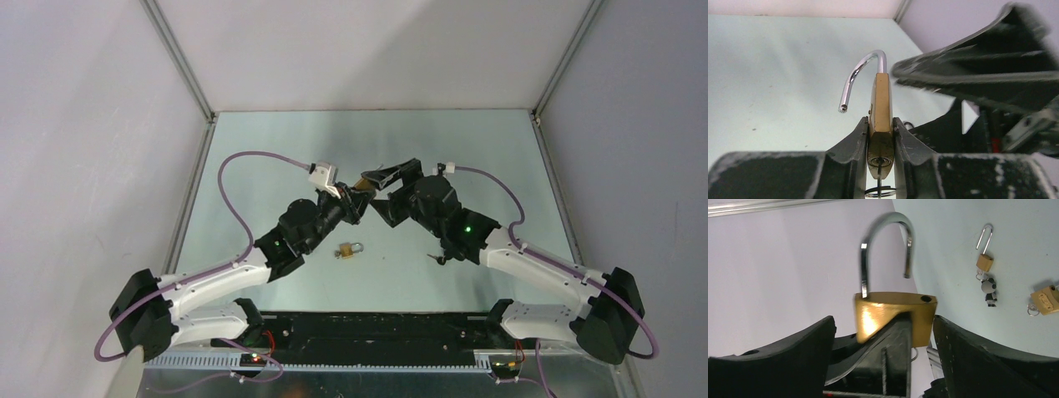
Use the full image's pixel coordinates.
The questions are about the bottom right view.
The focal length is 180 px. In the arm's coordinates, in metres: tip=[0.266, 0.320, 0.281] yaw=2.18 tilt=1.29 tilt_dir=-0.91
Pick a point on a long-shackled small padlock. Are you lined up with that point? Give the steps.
Long-shackled small padlock: at (985, 261)
Going straight down, the gripper lands at: (884, 319)
Error right in the picture: about -0.125 m (as if seen from straight overhead; perspective puts the point's pixel right of the landing spot)
Error up in the picture: about -0.101 m (as if seen from straight overhead; perspective puts the point's pixel above the landing spot)
Picture right, in the arm's axes = (cos(yaw), sin(yaw)) = (cos(2.18), sin(2.18)) = (-0.572, 0.820)
Picture up, in the arm's axes = (-sin(yaw), cos(yaw)) = (-0.820, -0.572)
Move = error right * picture right + error up * picture up = -0.125 * (-0.572, 0.820) + (-0.101) * (-0.820, -0.572) = (0.154, -0.045) m
Goal = tip + move = (0.266, 0.320) + (0.154, -0.045) = (0.420, 0.275) m
Length of the move = sqrt(0.154^2 + (-0.045)^2) = 0.160 m
Lined up (within 0.02 m)? 0.160 >= 0.02, so no
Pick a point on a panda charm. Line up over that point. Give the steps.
Panda charm: at (989, 287)
Going straight down, the gripper lands at: (884, 319)
Error right in the picture: about -0.086 m (as if seen from straight overhead; perspective puts the point's pixel right of the landing spot)
Error up in the picture: about -0.135 m (as if seen from straight overhead; perspective puts the point's pixel above the landing spot)
Picture right, in the arm's axes = (cos(yaw), sin(yaw)) = (cos(2.18), sin(2.18)) = (-0.572, 0.820)
Picture up, in the arm's axes = (-sin(yaw), cos(yaw)) = (-0.820, -0.572)
Move = error right * picture right + error up * picture up = -0.086 * (-0.572, 0.820) + (-0.135) * (-0.820, -0.572) = (0.160, 0.007) m
Goal = tip + move = (0.266, 0.320) + (0.160, 0.007) = (0.426, 0.327) m
Length of the move = sqrt(0.160^2 + 0.007^2) = 0.160 m
Lined up before the move (within 0.02 m)? 0.160 >= 0.02, so no
